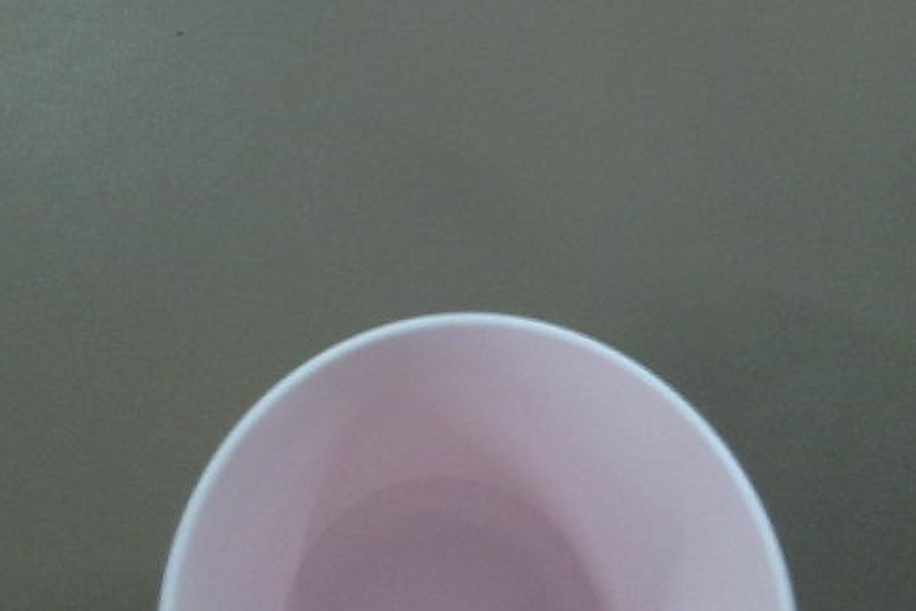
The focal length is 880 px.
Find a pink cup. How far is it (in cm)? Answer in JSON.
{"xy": [470, 521], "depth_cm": 18.5}
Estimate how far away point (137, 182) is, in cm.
22.1
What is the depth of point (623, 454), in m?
0.139
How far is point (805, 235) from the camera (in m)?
0.230
